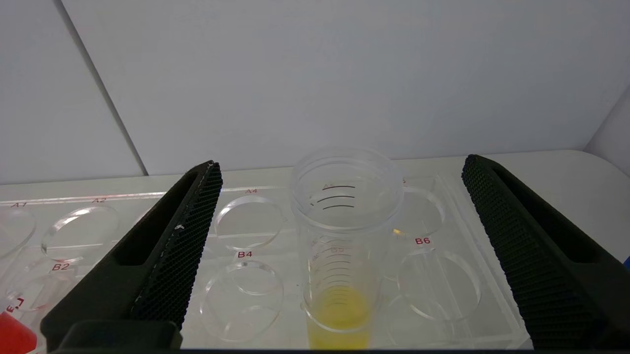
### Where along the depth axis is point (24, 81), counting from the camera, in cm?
Approximately 20.9 cm.

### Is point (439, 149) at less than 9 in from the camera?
No

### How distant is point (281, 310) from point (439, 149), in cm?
~19.5 cm

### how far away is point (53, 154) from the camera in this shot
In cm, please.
Looks like 25.0 cm.

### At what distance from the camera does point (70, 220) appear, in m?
About 0.238 m.

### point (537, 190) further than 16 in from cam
No

